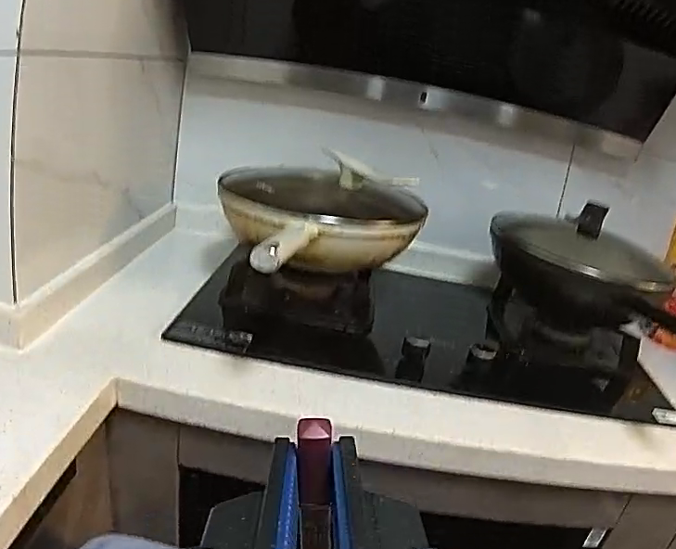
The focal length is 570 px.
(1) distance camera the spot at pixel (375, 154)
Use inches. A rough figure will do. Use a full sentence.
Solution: The camera is separated from the spot at pixel (375, 154) by 44 inches.
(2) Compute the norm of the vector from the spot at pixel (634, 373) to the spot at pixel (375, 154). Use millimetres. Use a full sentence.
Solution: The distance from the spot at pixel (634, 373) to the spot at pixel (375, 154) is 632 millimetres.
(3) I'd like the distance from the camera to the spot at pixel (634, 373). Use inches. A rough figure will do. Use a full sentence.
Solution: The spot at pixel (634, 373) has a depth from the camera of 32 inches.
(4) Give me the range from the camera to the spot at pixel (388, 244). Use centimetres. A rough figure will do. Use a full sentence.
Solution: Measured from the camera, the spot at pixel (388, 244) is 80 centimetres away.
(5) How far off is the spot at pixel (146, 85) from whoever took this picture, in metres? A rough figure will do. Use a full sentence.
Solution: The z-distance from the camera to the spot at pixel (146, 85) is 0.90 metres.
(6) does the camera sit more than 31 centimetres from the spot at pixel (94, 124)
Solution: yes
